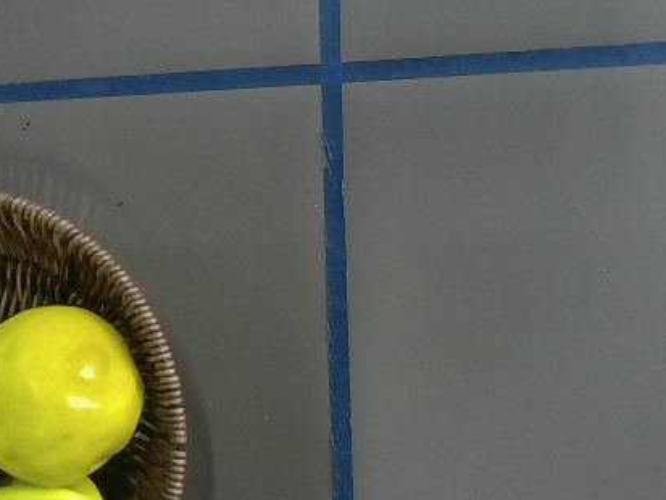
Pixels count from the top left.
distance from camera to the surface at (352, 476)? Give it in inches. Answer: 14.5 in
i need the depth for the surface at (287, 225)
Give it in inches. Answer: 14.5 in
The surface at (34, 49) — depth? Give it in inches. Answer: 15.0 in
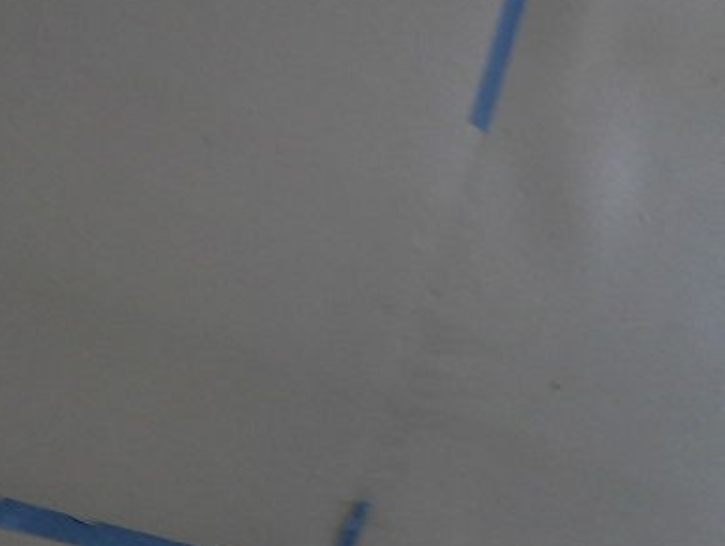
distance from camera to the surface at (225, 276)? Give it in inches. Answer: 13.1 in
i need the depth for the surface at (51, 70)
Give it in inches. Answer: 11.9 in
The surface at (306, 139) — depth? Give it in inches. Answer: 13.8 in
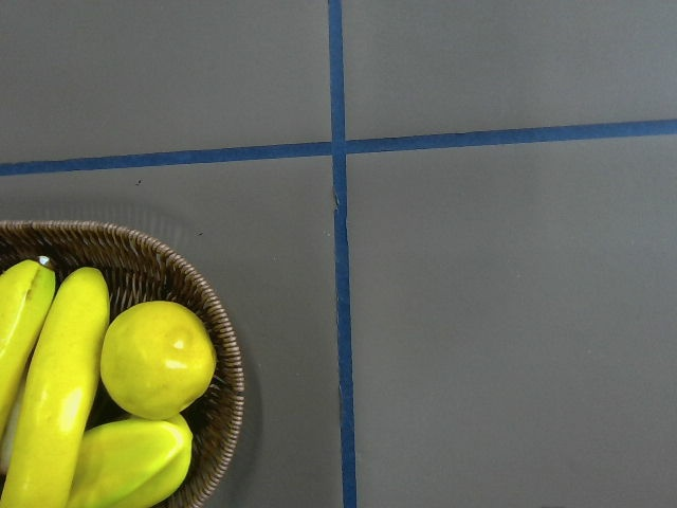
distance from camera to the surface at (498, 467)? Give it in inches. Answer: 13.9 in
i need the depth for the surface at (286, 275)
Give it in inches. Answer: 14.6 in
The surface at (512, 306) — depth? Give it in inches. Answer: 13.9 in
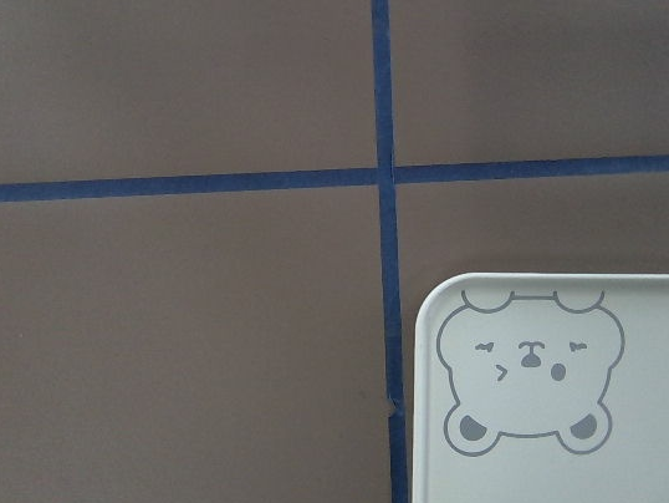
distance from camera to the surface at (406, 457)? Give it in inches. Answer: 13.6 in
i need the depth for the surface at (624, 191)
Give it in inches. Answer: 13.6 in
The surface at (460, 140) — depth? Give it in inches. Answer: 13.3 in
